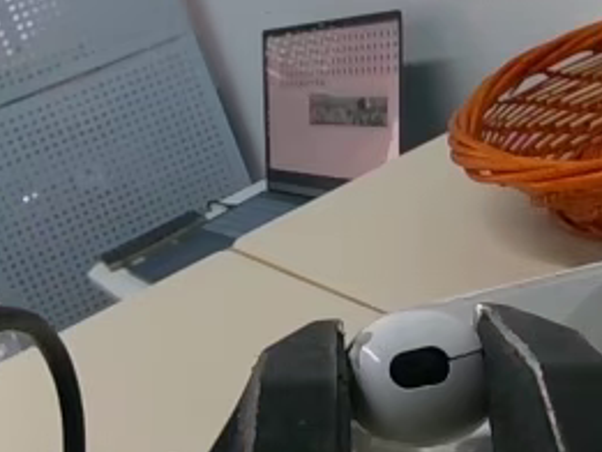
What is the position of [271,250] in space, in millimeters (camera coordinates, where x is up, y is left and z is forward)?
(-18, 23, 697)

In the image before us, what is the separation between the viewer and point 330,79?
3.814 ft

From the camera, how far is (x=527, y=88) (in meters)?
0.65

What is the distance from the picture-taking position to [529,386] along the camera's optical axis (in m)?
0.08

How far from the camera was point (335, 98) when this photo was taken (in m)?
1.15

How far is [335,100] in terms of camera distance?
115.0 centimetres

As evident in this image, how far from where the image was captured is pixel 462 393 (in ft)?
0.31

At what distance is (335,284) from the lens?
0.59 meters

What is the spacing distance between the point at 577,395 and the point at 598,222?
450 mm

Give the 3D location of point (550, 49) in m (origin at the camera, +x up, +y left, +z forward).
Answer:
(0.131, -0.185, 0.662)

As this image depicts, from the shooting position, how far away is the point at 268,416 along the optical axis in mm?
76

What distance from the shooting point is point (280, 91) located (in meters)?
1.29

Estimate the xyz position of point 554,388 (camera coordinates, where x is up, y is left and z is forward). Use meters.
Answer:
(-0.014, -0.022, 0.076)
